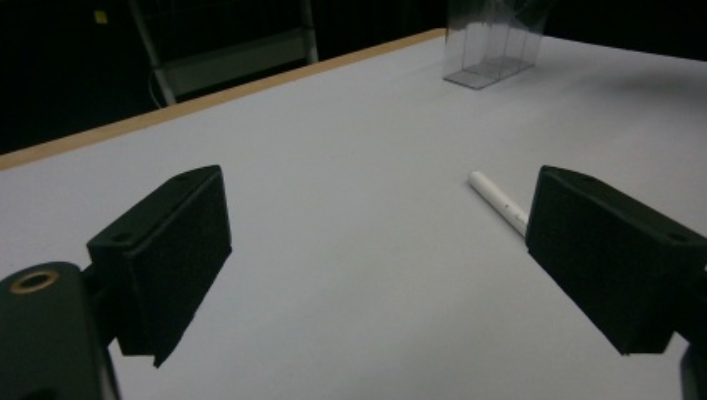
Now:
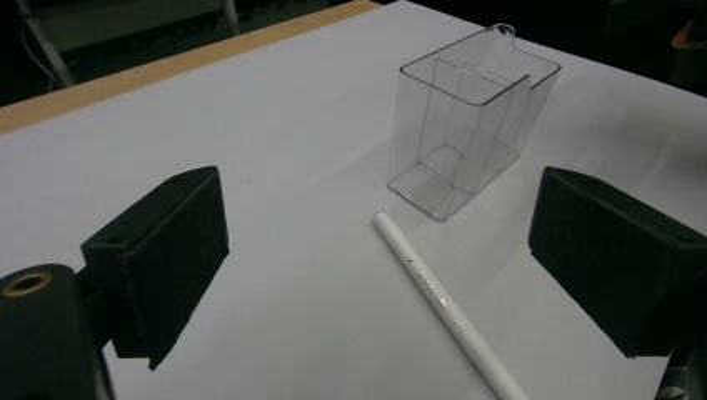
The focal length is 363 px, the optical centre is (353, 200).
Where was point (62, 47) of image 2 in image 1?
[177, 91]
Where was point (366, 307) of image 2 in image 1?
[464, 242]
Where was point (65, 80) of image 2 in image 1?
hidden
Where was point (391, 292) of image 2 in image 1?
[487, 233]
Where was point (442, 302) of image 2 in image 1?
hidden
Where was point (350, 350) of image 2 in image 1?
[452, 272]
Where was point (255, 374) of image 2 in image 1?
[367, 283]
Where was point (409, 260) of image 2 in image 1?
[504, 206]
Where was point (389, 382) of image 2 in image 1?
[490, 297]
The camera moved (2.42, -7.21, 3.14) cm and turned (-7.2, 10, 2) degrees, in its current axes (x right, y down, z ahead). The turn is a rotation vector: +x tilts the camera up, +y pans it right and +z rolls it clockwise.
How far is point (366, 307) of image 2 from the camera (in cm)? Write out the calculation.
Match in image 1: (464, 242)
Lens distortion: small
Without the rotation = (464, 242) rotated by (7.2, -10, -2) degrees = (398, 193)
Shift in y = 193 - 307 = -114 px
Pixels from centre = 193 - 200 = -7 px
Depth = (focal length * move down - pixels from centre * move ahead) / shift = (363 * (-7.21) - (-7) * 3.14) / (-114) = (-2617.23 - (-21.98)) / (-114) = -2595.25 / (-114) = 22.8 cm
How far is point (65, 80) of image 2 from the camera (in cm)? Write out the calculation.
Match in image 1: hidden, so can't triangulate
Estimated depth ≈ 143.2 cm
